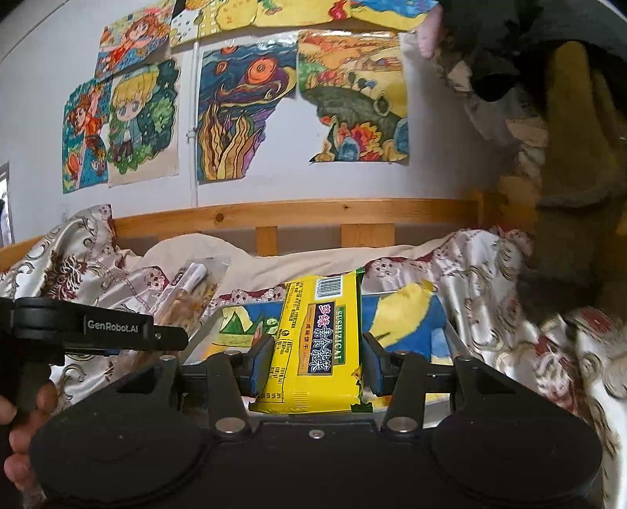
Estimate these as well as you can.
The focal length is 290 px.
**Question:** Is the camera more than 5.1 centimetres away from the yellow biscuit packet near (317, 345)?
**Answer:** yes

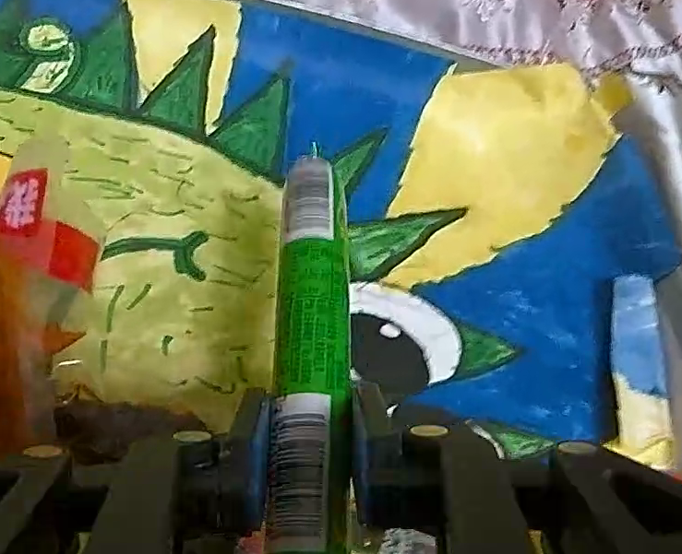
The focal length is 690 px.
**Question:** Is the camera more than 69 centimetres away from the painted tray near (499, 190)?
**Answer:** no

